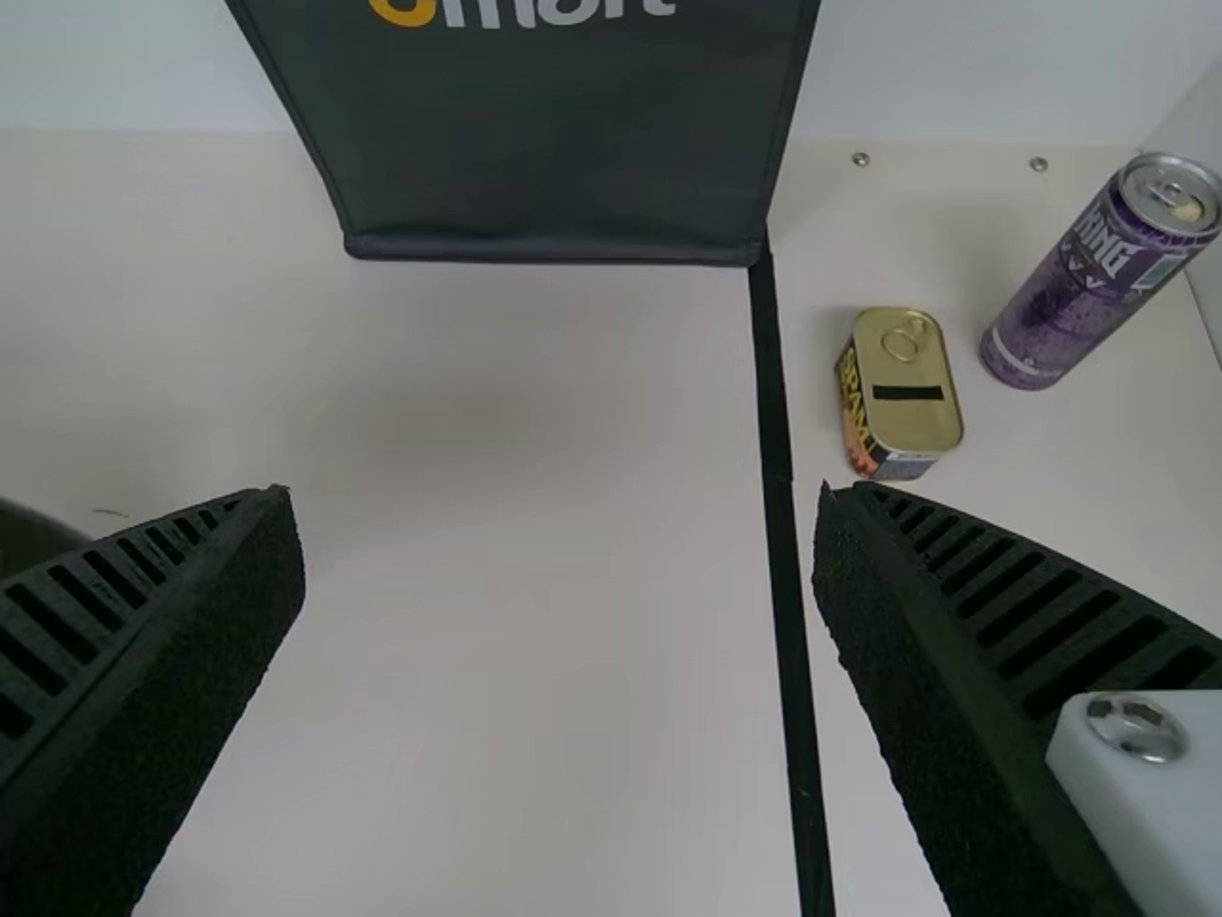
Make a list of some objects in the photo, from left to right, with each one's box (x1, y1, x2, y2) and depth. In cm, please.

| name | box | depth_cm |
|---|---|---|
| black fabric bag | [227, 0, 819, 266] | 43.8 |
| gold tin can | [836, 308, 964, 481] | 43.9 |
| purple beverage can | [980, 153, 1222, 390] | 36.9 |

